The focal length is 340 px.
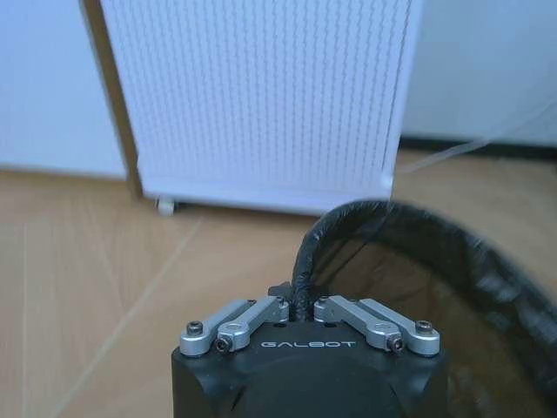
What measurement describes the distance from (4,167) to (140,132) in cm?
45.6

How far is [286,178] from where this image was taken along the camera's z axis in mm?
693

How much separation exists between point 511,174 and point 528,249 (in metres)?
0.388

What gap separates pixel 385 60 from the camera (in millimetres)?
551

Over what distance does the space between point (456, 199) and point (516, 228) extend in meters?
0.154

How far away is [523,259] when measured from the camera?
0.682 m

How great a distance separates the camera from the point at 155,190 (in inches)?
30.68

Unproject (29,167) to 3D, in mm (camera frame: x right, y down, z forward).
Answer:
(-637, -116, 863)

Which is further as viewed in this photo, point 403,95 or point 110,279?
point 110,279

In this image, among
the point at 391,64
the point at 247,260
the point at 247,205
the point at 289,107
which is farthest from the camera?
the point at 247,205

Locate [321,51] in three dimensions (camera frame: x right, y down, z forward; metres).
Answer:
(0.069, -0.266, 0.563)

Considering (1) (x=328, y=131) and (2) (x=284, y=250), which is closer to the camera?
(1) (x=328, y=131)

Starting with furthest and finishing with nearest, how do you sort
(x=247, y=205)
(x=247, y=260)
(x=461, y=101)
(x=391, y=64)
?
1. (x=461, y=101)
2. (x=247, y=205)
3. (x=247, y=260)
4. (x=391, y=64)

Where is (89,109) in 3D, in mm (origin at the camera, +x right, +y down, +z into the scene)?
(-413, -225, 737)

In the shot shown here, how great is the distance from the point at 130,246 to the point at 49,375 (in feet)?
0.968

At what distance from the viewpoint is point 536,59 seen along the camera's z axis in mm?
937

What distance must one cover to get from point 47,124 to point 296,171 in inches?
23.19

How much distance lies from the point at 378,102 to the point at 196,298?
18.31 inches

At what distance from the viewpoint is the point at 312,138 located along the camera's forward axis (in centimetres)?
64.1

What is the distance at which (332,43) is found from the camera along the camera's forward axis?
1.818 feet

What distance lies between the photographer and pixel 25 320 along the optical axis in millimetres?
567

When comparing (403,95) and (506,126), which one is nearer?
(403,95)

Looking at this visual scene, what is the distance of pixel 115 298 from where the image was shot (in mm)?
607
